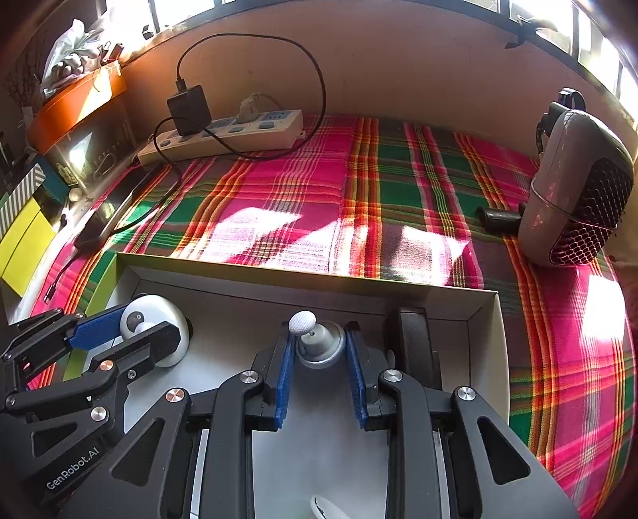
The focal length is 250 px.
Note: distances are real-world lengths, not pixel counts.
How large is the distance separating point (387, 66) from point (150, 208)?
1.148ft

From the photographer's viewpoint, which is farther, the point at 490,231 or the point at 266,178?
the point at 266,178

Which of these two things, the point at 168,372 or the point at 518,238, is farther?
the point at 518,238

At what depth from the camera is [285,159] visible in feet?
0.80

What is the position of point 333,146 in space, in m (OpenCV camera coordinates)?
(0.018, -0.138, 0.255)

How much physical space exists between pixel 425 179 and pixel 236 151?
21.3 centimetres

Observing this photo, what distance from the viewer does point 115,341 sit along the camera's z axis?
12.9cm

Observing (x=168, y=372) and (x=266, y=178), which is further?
(x=266, y=178)

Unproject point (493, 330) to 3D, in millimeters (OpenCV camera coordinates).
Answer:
(86, 31, 95)

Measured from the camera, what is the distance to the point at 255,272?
11.9cm

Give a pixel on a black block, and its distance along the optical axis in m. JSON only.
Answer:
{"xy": [415, 339], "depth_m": 0.098}

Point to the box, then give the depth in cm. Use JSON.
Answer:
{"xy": [303, 276], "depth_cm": 11.4}

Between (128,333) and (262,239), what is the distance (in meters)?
0.11

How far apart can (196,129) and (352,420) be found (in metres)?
0.36

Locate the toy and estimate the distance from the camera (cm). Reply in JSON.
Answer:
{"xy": [160, 315], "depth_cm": 11.8}

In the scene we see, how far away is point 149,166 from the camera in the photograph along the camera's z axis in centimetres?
27.2

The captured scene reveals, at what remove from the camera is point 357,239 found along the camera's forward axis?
6.62 inches

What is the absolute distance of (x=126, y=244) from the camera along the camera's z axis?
19.1 centimetres

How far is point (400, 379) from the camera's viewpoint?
0.07 meters

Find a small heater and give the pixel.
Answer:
(578, 200)

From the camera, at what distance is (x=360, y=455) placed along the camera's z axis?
9.2 cm
